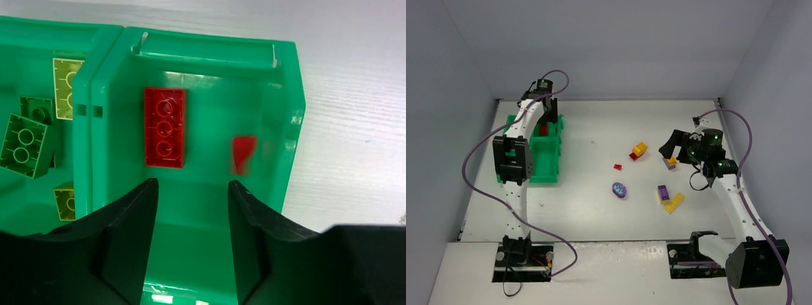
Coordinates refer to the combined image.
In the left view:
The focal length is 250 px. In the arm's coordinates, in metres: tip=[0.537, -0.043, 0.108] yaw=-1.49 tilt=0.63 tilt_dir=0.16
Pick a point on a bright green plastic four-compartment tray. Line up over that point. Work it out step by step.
Bright green plastic four-compartment tray: at (288, 95)
Where the gripper would land: (199, 154)
Offset right in the image ≈ 0.053 m
Offset up in the image ≈ 0.053 m
Image right, in the arm's axes = (cos(yaw), sin(yaw)) = (cos(-1.49), sin(-1.49)) = (0.081, -0.997)
Image up, in the arm's axes = (-sin(yaw), cos(yaw)) = (0.997, 0.081)
Move = offset right * image right + offset up * image up = 0.053 * (0.081, -0.997) + 0.053 * (0.997, 0.081) = (0.057, -0.049) m
New position = tip + move = (0.537, -0.043) + (0.057, -0.049) = (0.594, -0.092) m
Distance to move = sqrt(0.057^2 + (-0.049)^2) = 0.075 m
Lined up to begin with (within 0.02 m)? 0.075 >= 0.02, so no
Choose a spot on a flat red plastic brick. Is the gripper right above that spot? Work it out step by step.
Flat red plastic brick: at (164, 127)
Where the gripper would land: (199, 154)
Offset right in the image ≈ -0.027 m
Offset up in the image ≈ 0.026 m
Image right, in the arm's axes = (cos(yaw), sin(yaw)) = (cos(-1.49), sin(-1.49)) = (0.081, -0.997)
Image up, in the arm's axes = (-sin(yaw), cos(yaw)) = (0.997, 0.081)
Move = offset right * image right + offset up * image up = -0.027 * (0.081, -0.997) + 0.026 * (0.997, 0.081) = (0.024, 0.029) m
New position = tip + move = (0.537, -0.043) + (0.024, 0.029) = (0.561, -0.014) m
Distance to move = sqrt(0.024^2 + 0.029^2) = 0.038 m
Lined up (within 0.02 m)? 0.038 >= 0.02, so no
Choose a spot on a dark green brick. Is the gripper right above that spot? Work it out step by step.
Dark green brick: at (25, 145)
Where the gripper would land: (199, 154)
Offset right in the image ≈ -0.143 m
Offset up in the image ≈ 0.012 m
Image right, in the arm's axes = (cos(yaw), sin(yaw)) = (cos(-1.49), sin(-1.49)) = (0.081, -0.997)
Image up, in the arm's axes = (-sin(yaw), cos(yaw)) = (0.997, 0.081)
Move = offset right * image right + offset up * image up = -0.143 * (0.081, -0.997) + 0.012 * (0.997, 0.081) = (0.000, 0.144) m
New position = tip + move = (0.537, -0.043) + (0.000, 0.144) = (0.537, 0.101) m
Distance to move = sqrt(0.000^2 + 0.144^2) = 0.144 m
Lined up (within 0.02 m)? 0.144 >= 0.02, so no
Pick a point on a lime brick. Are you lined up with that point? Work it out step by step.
Lime brick: at (64, 89)
Where the gripper would land: (199, 154)
Offset right in the image ≈ -0.109 m
Offset up in the image ≈ 0.056 m
Image right, in the arm's axes = (cos(yaw), sin(yaw)) = (cos(-1.49), sin(-1.49)) = (0.081, -0.997)
Image up, in the arm's axes = (-sin(yaw), cos(yaw)) = (0.997, 0.081)
Move = offset right * image right + offset up * image up = -0.109 * (0.081, -0.997) + 0.056 * (0.997, 0.081) = (0.047, 0.113) m
New position = tip + move = (0.537, -0.043) + (0.047, 0.113) = (0.584, 0.070) m
Distance to move = sqrt(0.047^2 + 0.113^2) = 0.122 m
Lined up (within 0.02 m)? 0.122 >= 0.02, so no
